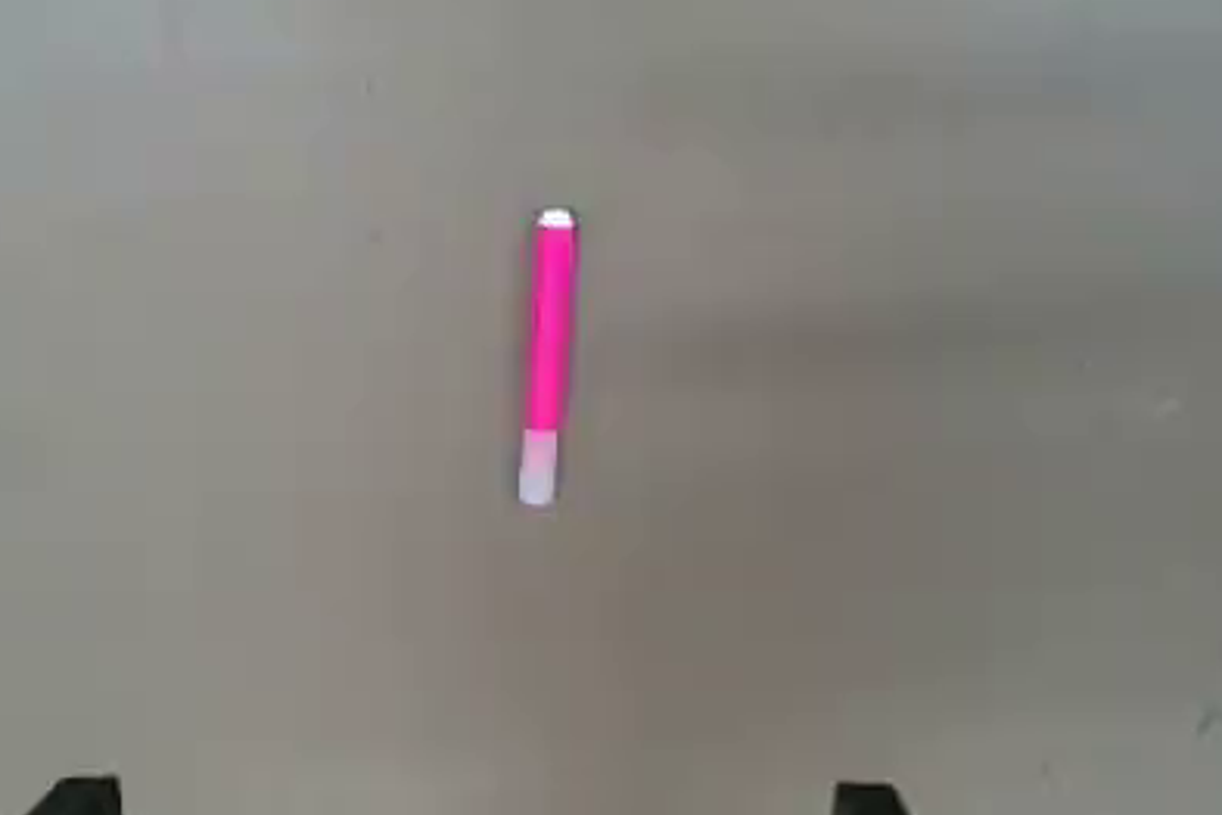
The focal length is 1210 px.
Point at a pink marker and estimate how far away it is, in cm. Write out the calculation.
Pixel: (555, 269)
Endpoints: (539, 506), (558, 211)
Span in pixels = √((558 − 539)² + (506 − 211)²) = 296 px
True span ≈ 13.4 cm
Distance from the camera = focal length × true span ÷ span in pixels = 1210 × 13.4 ÷ 296 = 54.8 cm
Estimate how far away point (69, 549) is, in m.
0.563
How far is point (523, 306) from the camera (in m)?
0.533
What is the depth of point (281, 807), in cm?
60.9
